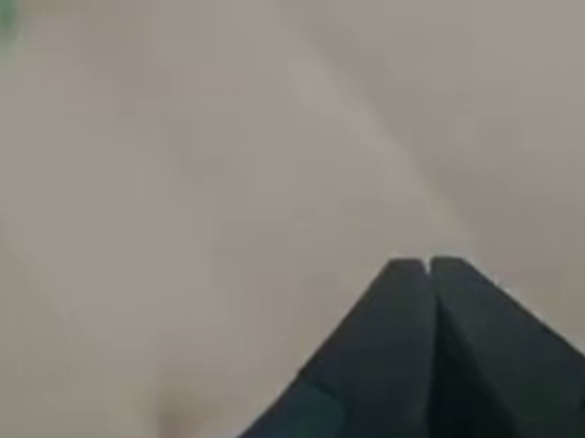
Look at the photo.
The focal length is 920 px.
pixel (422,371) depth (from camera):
0.079 m
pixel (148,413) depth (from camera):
0.241 m
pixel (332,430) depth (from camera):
0.066 m
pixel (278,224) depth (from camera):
0.238 m
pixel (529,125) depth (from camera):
0.228 m
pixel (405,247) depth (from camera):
0.232 m
